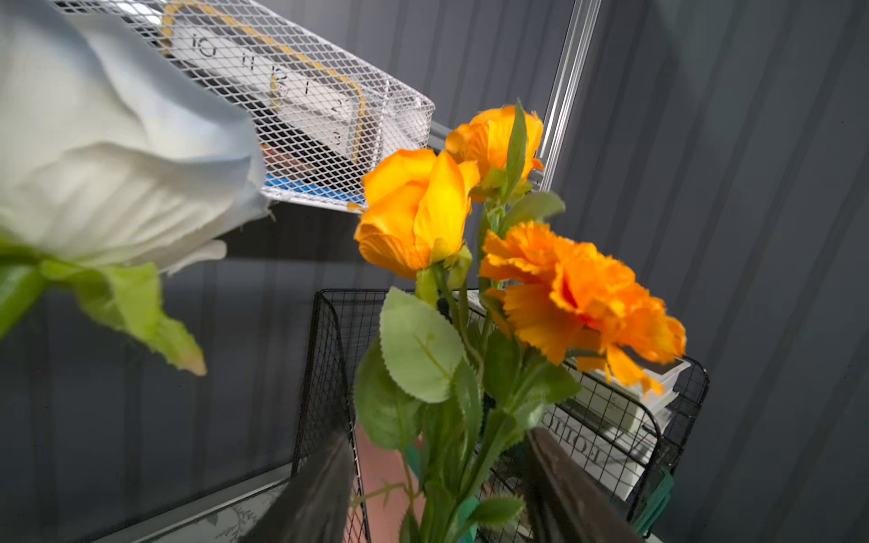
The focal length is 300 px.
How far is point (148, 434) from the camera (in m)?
0.32
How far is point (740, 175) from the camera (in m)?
0.41
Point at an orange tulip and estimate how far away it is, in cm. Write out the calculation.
Pixel: (417, 187)
Endpoints: (366, 200), (463, 225)
Apparent size = √((463 − 366)² + (225 − 200)²) = 100 px
Actual size ≈ 4.8 cm
Depth = focal length × actual size / apparent size = 300 × 4.8 / 100 = 14.4 cm
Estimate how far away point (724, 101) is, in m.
0.42
